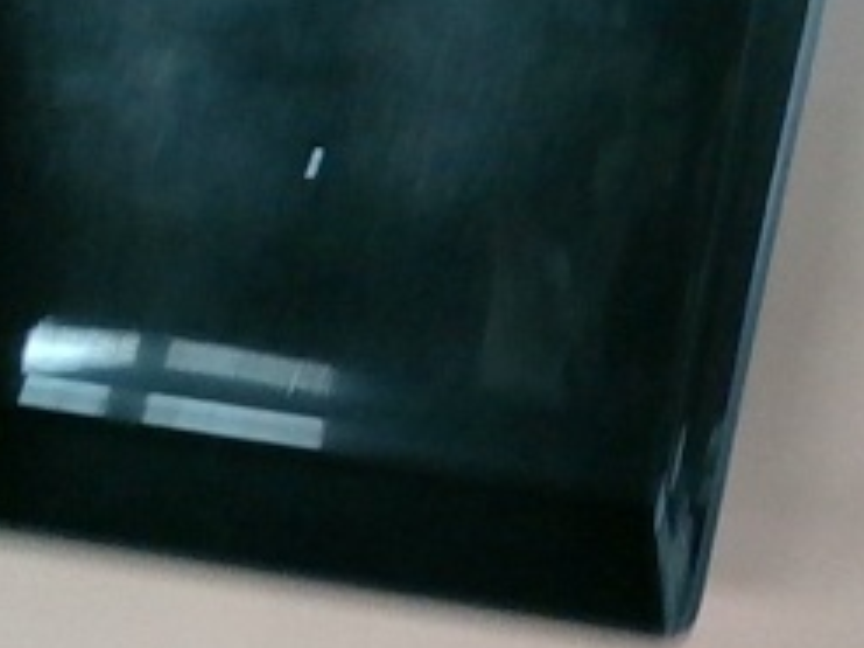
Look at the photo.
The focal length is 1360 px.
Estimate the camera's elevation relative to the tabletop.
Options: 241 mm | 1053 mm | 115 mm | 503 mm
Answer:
503 mm
